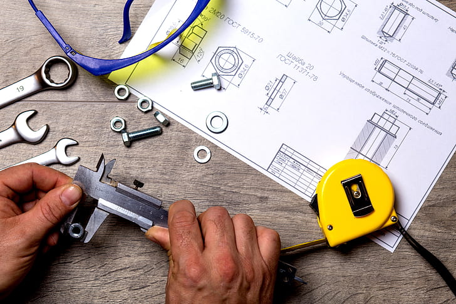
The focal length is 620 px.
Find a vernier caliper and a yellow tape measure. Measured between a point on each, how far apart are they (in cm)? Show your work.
Vernier caliper: at (112, 203), depth ≈ 46.8 cm
Yellow tape measure: at (352, 202), depth ≈ 50.1 cm
Gap across the image ≈ 18.7 cm
Depth gap = 50.1 - 46.8 = 3.3 cm
Total distance = sqrt(gap across the image^2 + depth gap^2) = sqrt(18.7^2 + 3.3^2) = 19.0 cm
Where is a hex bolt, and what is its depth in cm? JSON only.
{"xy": [139, 135], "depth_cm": 51.8}
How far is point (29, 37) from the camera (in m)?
0.53
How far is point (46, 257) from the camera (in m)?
0.52
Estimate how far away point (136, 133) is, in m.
0.52
